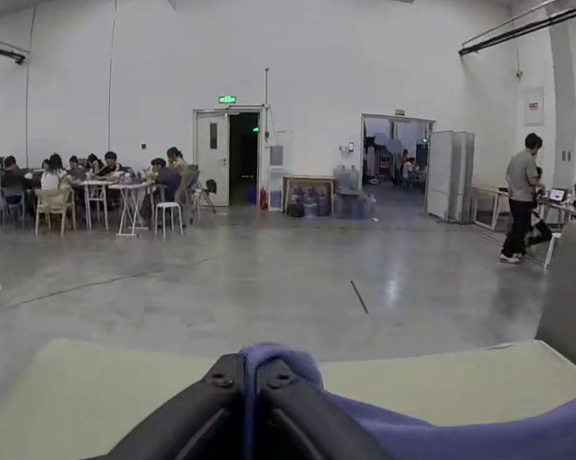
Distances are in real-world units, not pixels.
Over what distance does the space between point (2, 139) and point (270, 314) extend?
840.7 centimetres

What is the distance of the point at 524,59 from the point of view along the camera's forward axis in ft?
20.083

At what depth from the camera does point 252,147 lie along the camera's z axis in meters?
7.088

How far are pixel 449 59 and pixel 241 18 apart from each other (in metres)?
4.802

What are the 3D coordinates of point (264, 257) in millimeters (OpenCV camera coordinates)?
(-272, 324, 3840)

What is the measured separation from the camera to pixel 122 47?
233.43 inches

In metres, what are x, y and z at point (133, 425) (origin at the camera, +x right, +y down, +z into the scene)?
(-0.382, 0.513, 0.697)

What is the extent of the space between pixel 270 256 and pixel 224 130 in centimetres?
382.2

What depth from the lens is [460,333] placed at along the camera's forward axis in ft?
7.138

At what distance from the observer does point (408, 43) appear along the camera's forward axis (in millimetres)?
6348

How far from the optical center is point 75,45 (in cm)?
577.9

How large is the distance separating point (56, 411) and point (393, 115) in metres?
7.349

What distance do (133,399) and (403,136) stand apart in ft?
25.074

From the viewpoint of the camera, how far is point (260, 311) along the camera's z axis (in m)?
2.490

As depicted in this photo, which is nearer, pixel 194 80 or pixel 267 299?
pixel 267 299

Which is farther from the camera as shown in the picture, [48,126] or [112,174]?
[48,126]

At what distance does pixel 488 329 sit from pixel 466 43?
23.378 ft

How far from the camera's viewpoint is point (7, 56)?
5025 millimetres

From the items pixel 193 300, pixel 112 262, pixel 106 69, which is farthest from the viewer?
pixel 106 69

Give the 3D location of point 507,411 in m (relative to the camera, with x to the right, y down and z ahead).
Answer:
(0.663, 0.537, 0.757)

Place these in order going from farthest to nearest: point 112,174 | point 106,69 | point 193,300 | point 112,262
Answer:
point 106,69 → point 112,174 → point 112,262 → point 193,300

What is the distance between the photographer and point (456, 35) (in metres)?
6.320

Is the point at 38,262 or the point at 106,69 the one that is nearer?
the point at 38,262
